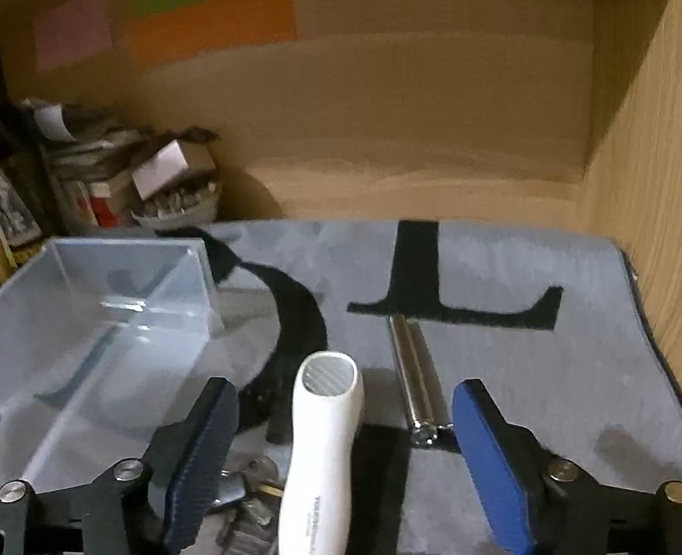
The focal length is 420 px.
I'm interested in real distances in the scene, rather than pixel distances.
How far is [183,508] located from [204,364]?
231 millimetres

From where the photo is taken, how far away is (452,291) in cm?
33.7

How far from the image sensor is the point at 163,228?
0.422 meters

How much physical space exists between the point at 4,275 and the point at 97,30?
333mm

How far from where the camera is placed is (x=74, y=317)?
0.329 metres

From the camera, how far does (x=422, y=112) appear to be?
0.418 m

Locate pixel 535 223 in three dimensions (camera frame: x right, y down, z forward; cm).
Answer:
(22.8, -6.4, 45.5)

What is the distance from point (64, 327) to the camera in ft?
1.043

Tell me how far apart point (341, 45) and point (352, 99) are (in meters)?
0.062

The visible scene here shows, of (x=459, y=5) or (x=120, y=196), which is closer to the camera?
(x=459, y=5)

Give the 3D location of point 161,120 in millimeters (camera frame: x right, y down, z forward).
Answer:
(-222, -195, 464)

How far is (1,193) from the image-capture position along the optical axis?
31.9 centimetres

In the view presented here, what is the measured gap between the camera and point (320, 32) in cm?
38.6

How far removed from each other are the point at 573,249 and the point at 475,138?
0.533 feet

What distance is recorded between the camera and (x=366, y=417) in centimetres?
24.2

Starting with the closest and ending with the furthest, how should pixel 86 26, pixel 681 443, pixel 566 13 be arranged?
pixel 681 443 → pixel 566 13 → pixel 86 26

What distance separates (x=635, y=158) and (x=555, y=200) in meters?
0.151

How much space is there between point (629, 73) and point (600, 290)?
19.5cm

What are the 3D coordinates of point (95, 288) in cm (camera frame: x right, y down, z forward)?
(-21.4, 0.8, 32.3)

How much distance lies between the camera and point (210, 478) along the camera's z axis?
0.085 metres

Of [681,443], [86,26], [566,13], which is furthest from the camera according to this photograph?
[86,26]

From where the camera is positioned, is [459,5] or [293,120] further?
[293,120]

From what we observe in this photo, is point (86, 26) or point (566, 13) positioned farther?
point (86, 26)
